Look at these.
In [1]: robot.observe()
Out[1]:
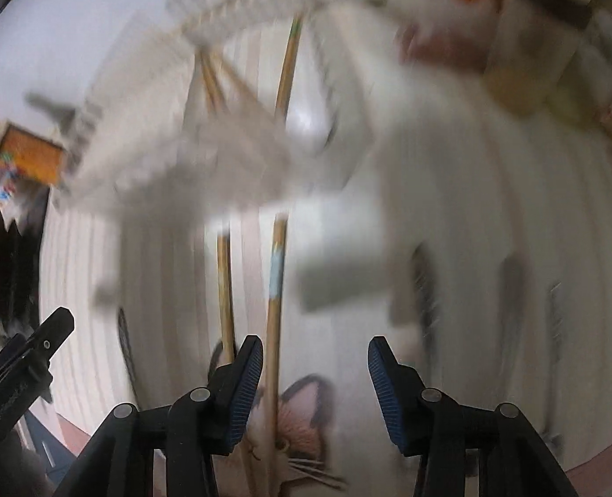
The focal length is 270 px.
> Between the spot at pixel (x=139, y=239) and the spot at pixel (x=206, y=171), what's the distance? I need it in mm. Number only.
90
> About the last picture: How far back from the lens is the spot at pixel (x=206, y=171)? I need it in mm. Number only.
203
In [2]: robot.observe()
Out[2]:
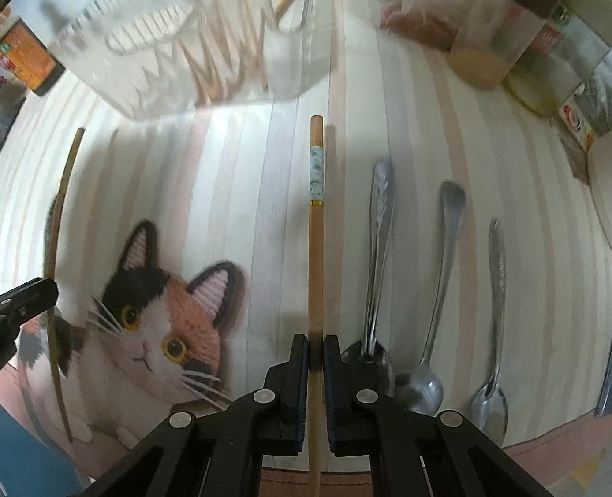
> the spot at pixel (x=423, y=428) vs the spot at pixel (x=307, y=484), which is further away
spot at pixel (x=307, y=484)
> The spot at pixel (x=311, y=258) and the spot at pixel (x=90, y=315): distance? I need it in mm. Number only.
165
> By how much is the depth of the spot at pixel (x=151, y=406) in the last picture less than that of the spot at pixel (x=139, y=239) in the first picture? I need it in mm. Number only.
81
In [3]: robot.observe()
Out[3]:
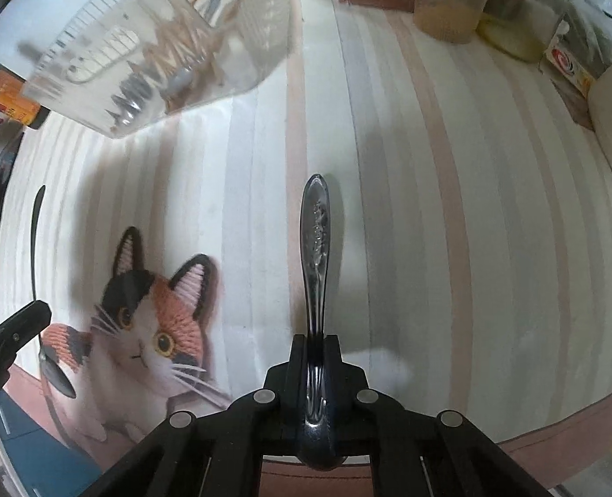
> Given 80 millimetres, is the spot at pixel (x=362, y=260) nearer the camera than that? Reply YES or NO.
NO
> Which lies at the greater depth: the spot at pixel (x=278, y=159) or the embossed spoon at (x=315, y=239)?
spot at pixel (x=278, y=159)
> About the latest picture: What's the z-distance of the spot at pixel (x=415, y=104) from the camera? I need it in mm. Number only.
147
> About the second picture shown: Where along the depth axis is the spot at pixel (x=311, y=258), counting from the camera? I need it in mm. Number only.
130
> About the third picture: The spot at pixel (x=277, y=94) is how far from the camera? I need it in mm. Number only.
162
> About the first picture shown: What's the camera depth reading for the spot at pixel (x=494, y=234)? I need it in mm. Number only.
136
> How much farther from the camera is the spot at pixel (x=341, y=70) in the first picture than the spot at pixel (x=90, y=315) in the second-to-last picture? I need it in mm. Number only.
39
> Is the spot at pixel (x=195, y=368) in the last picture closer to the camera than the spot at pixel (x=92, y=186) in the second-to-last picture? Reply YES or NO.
YES
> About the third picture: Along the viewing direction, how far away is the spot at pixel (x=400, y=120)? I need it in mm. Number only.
147
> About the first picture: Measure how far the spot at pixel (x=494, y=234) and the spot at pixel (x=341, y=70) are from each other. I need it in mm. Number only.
167
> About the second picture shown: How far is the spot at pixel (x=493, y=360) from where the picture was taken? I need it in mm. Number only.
134
